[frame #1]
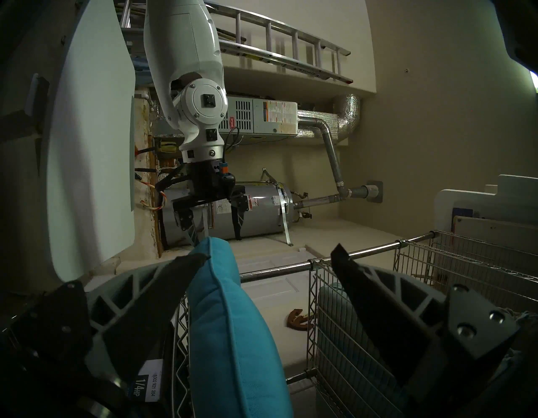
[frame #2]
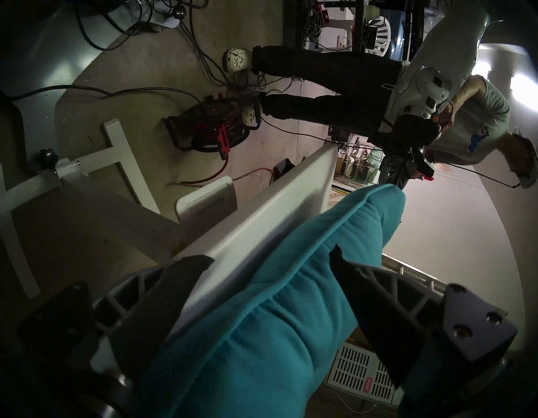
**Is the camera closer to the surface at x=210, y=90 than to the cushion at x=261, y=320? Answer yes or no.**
no

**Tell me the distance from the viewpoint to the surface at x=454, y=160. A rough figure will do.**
1.0 m

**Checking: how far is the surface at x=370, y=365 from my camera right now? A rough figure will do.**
1.3 m

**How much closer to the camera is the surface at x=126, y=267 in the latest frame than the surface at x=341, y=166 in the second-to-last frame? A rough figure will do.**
2.3 m

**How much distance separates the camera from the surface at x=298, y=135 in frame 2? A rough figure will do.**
2.4 m

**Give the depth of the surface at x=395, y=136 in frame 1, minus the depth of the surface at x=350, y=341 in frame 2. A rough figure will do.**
0.5 m

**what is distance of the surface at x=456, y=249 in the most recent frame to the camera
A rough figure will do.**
2.0 m

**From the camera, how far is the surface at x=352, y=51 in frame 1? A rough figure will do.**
2.2 m

